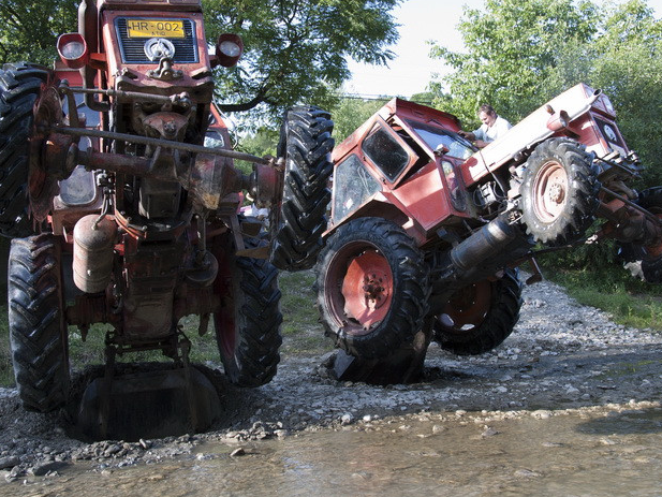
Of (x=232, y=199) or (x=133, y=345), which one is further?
(x=133, y=345)

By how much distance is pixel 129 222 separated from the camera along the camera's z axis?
5.26m

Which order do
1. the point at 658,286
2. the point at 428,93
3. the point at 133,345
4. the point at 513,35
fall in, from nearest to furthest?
the point at 133,345 → the point at 658,286 → the point at 513,35 → the point at 428,93

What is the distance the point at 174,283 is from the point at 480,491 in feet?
9.77

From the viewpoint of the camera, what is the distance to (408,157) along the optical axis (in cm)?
813

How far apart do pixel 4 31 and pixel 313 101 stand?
20.0ft

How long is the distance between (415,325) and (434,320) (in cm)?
119

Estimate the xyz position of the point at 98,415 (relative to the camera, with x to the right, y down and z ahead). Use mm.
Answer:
(-1907, 1371, 6415)

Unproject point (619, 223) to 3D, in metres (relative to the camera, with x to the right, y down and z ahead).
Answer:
(2.77, -0.24, 7.59)

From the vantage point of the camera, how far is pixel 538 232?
668cm

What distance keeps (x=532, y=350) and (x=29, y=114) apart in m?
7.97

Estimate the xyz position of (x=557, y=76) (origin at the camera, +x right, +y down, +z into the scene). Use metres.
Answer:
(6.21, -4.71, 21.66)

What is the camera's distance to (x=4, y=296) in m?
14.2

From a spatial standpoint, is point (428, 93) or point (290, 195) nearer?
point (290, 195)

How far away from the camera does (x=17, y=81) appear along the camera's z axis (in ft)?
13.9

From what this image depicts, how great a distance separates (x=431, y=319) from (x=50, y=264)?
3.92m

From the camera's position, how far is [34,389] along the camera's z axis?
18.9 ft

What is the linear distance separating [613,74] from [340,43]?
840cm

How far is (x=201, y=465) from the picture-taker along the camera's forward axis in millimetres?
4917

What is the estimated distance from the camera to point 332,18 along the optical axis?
16.3m

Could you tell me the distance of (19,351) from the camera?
18.7ft

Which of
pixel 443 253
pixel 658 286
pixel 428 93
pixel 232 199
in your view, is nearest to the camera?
pixel 232 199

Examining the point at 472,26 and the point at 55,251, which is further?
the point at 472,26
